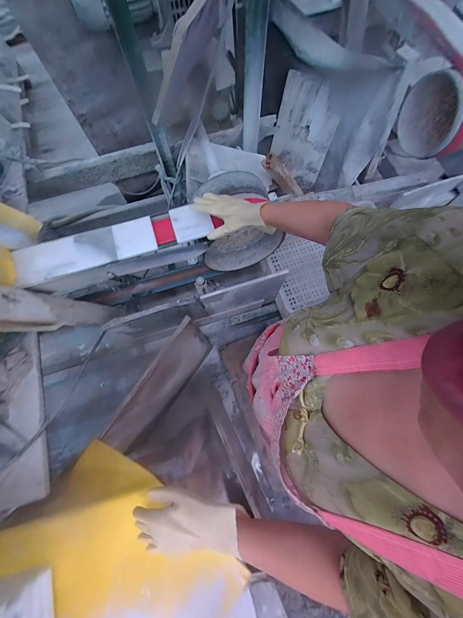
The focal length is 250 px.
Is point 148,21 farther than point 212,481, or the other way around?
point 148,21

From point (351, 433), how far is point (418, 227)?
0.182 meters

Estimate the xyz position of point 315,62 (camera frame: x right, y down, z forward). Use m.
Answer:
(0.363, -1.061, 1.058)

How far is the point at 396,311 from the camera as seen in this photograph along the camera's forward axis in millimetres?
203

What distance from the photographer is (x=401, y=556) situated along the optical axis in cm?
17.1

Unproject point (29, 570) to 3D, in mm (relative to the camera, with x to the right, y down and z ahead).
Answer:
(-352, 455, 428)

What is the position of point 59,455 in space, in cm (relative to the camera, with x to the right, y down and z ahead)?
(-83.3, 70.6, 118.5)

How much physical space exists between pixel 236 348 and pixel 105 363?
2.317 ft

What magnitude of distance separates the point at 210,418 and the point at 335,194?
1.256 meters

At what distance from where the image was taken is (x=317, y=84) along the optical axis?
1093mm

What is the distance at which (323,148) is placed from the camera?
1291 millimetres

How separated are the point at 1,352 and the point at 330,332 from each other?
2.191 feet

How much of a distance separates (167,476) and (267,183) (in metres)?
1.070

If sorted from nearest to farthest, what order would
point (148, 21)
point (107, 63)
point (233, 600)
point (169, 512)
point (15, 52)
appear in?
1. point (169, 512)
2. point (233, 600)
3. point (148, 21)
4. point (107, 63)
5. point (15, 52)

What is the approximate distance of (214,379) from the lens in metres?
1.289

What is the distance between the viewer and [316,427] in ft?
0.803

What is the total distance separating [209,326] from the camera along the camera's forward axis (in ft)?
3.797

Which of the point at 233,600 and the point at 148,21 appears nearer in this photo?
the point at 233,600

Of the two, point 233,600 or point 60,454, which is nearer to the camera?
point 233,600

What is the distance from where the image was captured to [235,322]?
3.864 ft

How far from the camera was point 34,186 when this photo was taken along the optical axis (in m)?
1.067

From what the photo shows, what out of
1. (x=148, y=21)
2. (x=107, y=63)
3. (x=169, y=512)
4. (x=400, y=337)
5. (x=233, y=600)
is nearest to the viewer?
(x=400, y=337)

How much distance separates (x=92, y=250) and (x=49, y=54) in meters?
0.819
